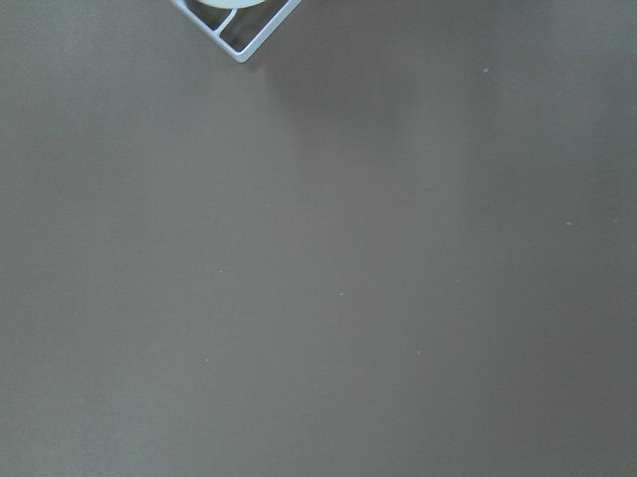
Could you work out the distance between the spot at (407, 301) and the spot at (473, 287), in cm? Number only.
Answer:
5.1
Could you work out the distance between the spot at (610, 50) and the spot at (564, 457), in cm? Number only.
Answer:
31.4
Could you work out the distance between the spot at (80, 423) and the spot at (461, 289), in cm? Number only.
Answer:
30.7
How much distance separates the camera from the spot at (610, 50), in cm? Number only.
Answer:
35.5
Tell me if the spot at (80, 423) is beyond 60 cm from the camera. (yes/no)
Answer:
No
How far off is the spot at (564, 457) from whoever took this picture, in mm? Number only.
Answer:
349
